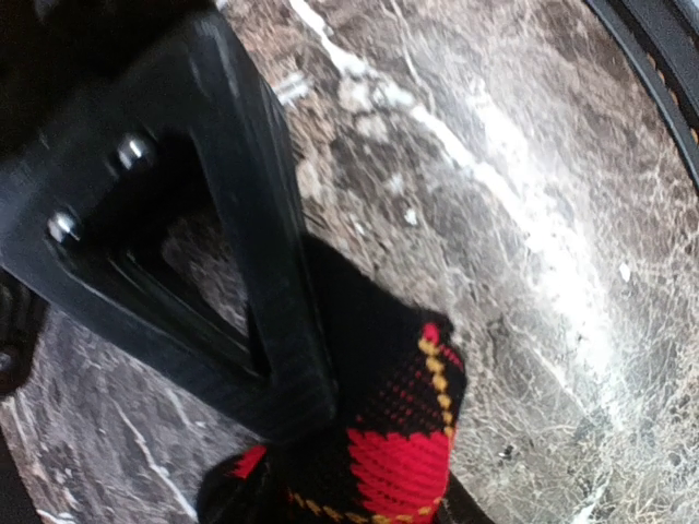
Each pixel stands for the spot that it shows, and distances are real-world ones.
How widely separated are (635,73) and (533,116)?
48mm

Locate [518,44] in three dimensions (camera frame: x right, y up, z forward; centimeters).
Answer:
(6.0, 7.4, 10.2)

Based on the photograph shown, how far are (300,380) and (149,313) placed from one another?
0.03m

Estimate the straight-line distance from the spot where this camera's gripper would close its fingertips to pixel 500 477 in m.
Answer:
0.05

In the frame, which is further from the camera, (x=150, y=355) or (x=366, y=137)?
(x=366, y=137)

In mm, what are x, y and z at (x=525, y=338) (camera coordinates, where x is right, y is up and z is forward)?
(55, -22, 101)

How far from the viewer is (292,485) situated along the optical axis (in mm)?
67

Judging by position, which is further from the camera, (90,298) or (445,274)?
(445,274)

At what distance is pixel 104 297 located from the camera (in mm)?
61

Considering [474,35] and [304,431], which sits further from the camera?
[474,35]

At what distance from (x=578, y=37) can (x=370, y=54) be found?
0.249ft

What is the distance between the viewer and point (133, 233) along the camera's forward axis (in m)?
0.07

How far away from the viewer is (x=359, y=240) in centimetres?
11.4

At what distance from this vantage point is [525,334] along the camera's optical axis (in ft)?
0.33

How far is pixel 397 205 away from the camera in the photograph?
0.11 m

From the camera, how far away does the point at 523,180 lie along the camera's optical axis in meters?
0.10

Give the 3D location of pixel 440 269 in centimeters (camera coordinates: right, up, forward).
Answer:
(2.9, -0.2, 10.8)

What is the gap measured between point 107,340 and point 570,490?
14.2 cm

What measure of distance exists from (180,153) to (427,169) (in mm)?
74

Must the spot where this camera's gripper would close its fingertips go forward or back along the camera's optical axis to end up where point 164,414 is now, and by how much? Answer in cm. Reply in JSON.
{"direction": "forward", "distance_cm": 3.9}

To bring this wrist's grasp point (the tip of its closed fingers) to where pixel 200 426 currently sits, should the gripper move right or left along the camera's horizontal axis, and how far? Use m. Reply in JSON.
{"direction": "left", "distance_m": 0.056}

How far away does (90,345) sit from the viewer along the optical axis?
143mm

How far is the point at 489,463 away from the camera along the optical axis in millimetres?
102

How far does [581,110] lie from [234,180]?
0.358 ft

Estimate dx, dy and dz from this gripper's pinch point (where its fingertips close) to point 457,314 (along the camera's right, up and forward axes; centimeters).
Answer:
(3.2, 3.9, 1.4)
